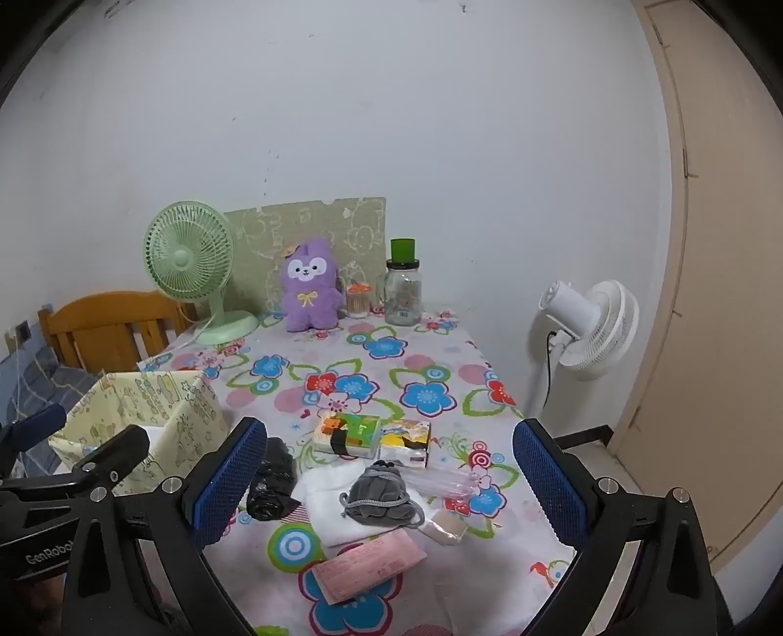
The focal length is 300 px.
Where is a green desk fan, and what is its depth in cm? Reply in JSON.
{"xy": [189, 241], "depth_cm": 47.6}
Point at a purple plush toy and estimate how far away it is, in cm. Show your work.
Position in the image: (308, 272)
Opposite edges: (280, 287), (336, 282)
Size in pixels = sqrt((336 - 280)**2 + (287 - 282)**2) = 56 px
True size ~ 13.1 cm
Depth = focal length * true size / size in pixels = 300 * 13.1 / 56 = 70.2 cm
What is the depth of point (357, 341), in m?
0.602
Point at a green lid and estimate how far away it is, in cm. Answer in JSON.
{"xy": [403, 248], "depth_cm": 61.2}
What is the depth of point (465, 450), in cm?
33.0
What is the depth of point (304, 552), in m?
0.214
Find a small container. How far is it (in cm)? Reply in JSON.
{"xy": [357, 294], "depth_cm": 69.3}
